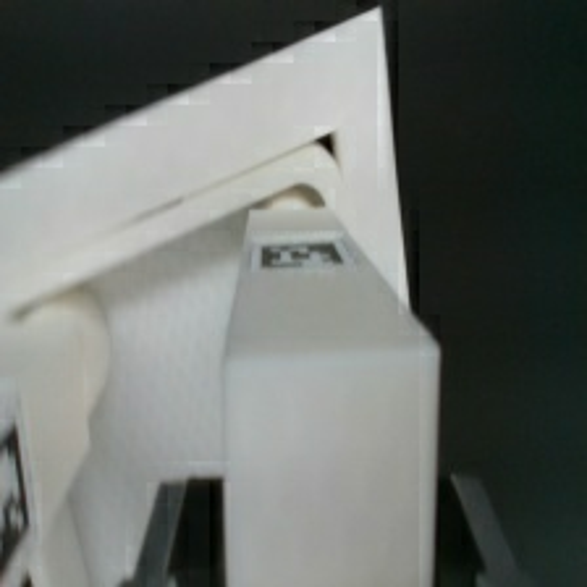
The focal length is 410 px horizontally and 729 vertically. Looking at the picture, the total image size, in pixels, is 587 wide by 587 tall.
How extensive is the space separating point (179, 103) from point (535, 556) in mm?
218

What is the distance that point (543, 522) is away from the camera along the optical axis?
218mm

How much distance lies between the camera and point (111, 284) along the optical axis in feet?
0.62

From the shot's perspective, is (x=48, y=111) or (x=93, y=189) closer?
(x=93, y=189)

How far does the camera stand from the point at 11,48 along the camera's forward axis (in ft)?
0.57

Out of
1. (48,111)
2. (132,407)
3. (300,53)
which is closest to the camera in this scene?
(300,53)

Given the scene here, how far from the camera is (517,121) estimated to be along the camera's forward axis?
0.19 meters

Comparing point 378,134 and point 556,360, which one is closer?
point 378,134

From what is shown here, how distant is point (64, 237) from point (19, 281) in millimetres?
19

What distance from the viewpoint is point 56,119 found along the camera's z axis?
179mm

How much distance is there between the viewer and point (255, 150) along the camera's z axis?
0.16 meters

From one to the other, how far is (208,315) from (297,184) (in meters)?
0.06

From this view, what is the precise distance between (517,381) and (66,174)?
20.8cm

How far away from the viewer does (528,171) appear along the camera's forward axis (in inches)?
7.48

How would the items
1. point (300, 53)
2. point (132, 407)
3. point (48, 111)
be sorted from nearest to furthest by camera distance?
point (300, 53)
point (48, 111)
point (132, 407)

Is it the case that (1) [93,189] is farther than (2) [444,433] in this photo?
No

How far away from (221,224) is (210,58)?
0.04 m

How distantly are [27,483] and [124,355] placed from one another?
62 mm

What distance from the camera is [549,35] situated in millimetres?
181

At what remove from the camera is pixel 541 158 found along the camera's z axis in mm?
189

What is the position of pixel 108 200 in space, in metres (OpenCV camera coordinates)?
(-0.072, -0.019, 0.159)

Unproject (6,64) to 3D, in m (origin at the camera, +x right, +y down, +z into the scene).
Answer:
(-0.124, -0.054, 0.175)

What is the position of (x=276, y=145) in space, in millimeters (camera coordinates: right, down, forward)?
(-8, -31, 158)
